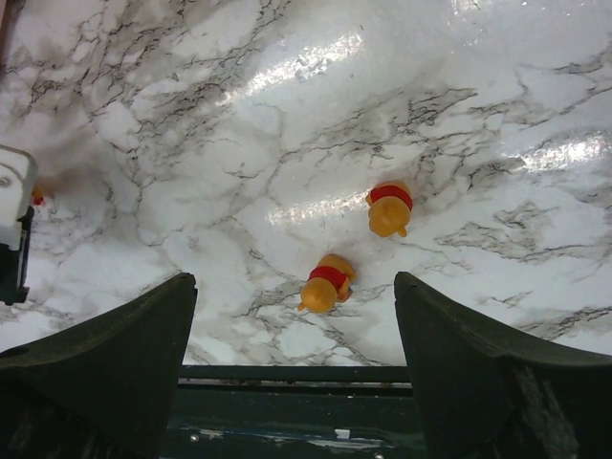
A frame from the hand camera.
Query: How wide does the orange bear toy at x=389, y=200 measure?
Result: 2.5 cm
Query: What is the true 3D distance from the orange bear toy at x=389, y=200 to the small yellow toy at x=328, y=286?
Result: 7.9 cm
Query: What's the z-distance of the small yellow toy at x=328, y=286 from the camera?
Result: 26.8 cm
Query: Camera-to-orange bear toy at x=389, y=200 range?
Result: 22.5 cm
